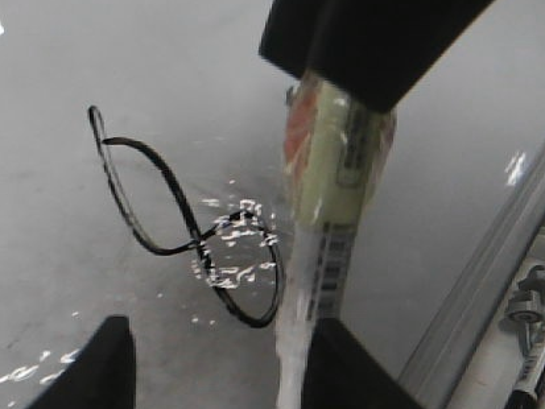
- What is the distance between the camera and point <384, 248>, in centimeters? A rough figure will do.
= 29
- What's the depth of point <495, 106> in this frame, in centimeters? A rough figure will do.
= 38
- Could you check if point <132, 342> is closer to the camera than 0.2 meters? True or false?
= true
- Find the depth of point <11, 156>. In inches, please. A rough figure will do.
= 8
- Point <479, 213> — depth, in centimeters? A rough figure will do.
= 33
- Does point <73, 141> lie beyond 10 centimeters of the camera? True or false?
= true
